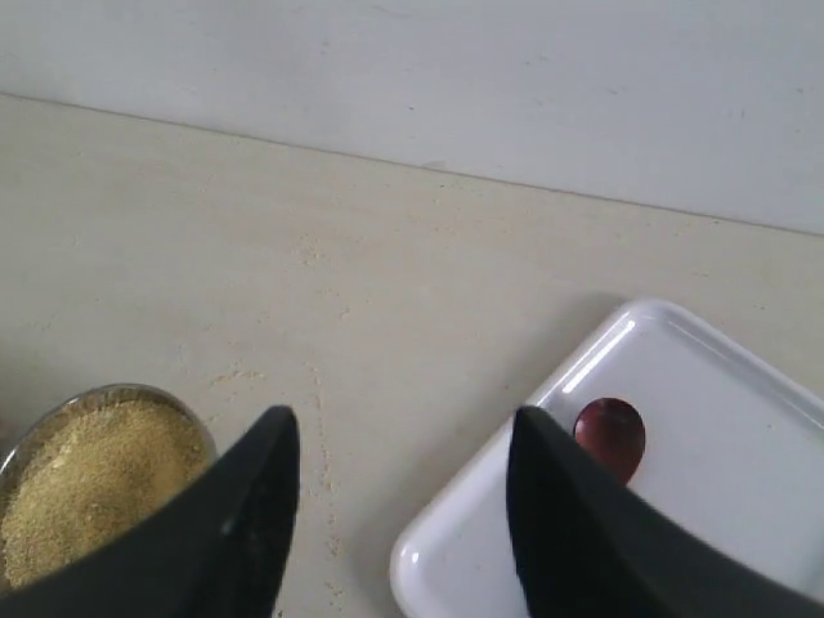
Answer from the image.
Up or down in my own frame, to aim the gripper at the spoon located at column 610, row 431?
Down.

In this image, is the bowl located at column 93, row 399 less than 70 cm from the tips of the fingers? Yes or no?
Yes.

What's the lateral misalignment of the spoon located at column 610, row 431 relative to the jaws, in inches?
Right: 5.0 in.

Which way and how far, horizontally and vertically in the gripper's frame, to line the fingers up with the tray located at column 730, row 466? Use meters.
Right: 0.196 m, then down: 0.166 m.

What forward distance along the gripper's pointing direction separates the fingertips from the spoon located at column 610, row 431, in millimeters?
229 mm.

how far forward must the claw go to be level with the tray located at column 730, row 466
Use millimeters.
217 mm.

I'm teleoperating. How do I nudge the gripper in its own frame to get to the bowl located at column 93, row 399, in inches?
Left: 7.7 in, then down: 5.5 in, then forward: 10.0 in.

